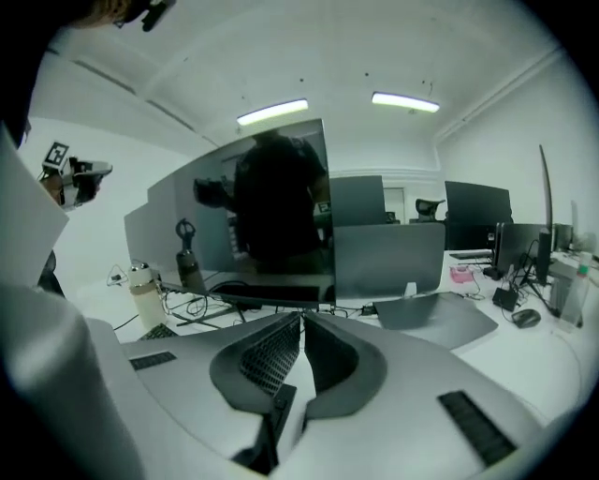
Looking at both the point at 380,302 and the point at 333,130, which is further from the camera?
the point at 333,130

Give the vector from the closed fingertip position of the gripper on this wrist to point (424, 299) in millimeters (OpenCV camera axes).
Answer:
(415, 147, 261)

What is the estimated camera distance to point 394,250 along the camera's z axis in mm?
434

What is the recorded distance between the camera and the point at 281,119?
8.434ft

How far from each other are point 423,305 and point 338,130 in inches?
152.50

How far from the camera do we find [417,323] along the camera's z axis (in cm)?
27.6

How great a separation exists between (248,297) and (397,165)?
3.862 metres

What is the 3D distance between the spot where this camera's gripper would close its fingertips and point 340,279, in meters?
0.426

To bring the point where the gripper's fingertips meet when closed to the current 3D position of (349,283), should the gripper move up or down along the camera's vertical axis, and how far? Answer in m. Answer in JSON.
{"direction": "down", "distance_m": 0.106}

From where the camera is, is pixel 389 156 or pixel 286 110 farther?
pixel 389 156

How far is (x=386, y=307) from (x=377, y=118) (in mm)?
3911

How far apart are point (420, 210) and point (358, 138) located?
106.83 inches

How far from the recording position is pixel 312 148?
8.90 inches

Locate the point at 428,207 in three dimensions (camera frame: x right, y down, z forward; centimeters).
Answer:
(118.4, -30.5, 106.3)

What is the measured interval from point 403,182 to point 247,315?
13.362 ft

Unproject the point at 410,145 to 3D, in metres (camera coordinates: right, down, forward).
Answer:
(2.561, -2.240, 2.517)

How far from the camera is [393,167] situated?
101.41 inches

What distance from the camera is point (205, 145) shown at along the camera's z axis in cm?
254.6

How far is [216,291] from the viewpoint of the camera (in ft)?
1.122

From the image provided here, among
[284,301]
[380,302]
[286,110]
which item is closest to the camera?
[284,301]

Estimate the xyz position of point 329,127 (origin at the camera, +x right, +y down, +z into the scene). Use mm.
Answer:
(661, -2725, 2896)

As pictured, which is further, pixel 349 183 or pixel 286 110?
pixel 286 110

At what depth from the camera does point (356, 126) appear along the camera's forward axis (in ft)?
9.066

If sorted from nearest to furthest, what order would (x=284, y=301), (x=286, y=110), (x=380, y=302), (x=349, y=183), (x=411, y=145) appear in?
(x=284, y=301)
(x=380, y=302)
(x=349, y=183)
(x=286, y=110)
(x=411, y=145)

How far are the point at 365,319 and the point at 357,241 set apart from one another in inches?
9.74

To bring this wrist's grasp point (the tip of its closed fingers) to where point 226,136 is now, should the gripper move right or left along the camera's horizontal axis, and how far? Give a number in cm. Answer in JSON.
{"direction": "left", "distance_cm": 190.8}

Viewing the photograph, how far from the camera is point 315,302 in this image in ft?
0.943
